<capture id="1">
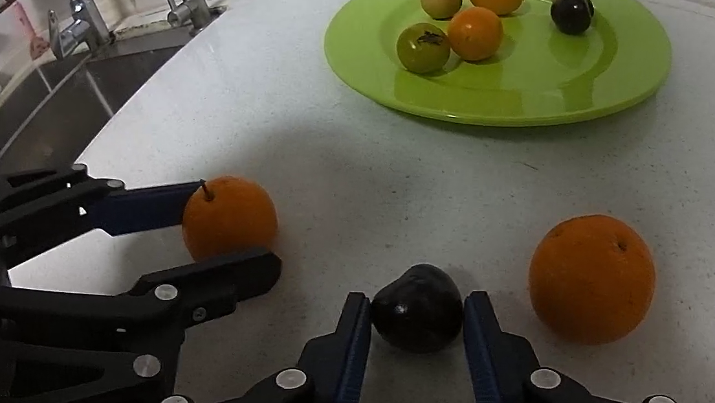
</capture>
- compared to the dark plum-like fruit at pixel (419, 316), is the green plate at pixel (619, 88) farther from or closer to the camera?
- Farther.
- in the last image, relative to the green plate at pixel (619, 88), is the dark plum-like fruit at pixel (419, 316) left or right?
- Left.
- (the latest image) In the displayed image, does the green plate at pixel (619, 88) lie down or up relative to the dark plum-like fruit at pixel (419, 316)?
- Up.
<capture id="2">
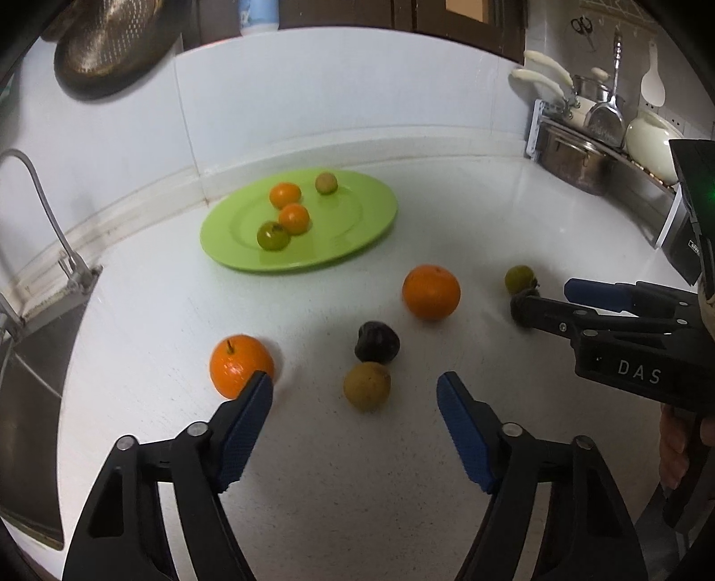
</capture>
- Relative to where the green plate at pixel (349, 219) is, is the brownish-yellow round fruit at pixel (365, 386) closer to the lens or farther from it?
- Closer.
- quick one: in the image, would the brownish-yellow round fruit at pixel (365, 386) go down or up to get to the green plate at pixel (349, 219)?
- Up.
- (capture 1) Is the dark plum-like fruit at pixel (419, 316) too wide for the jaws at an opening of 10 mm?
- Yes.
